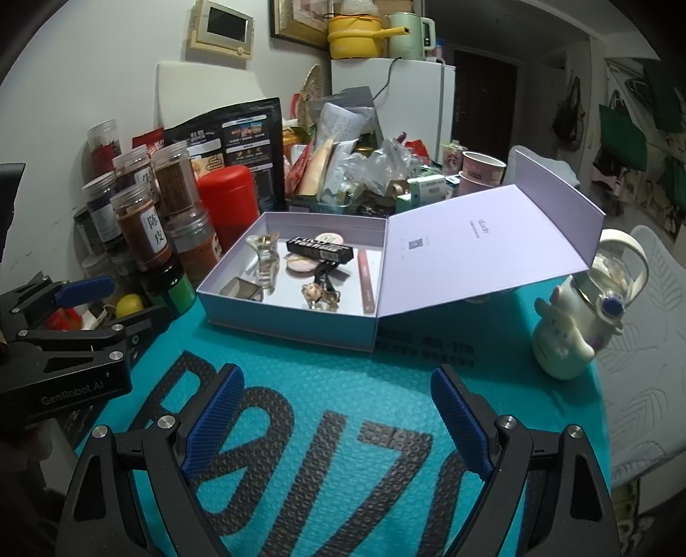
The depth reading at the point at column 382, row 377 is 27.1 cm.
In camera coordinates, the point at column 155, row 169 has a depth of 28.5 cm.
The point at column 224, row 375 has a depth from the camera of 9.9 cm.
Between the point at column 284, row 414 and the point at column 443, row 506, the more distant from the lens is the point at column 284, row 414.
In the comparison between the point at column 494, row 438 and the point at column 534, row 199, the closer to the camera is the point at column 494, row 438.
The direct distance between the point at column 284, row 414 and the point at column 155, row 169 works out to 36.9 cm.
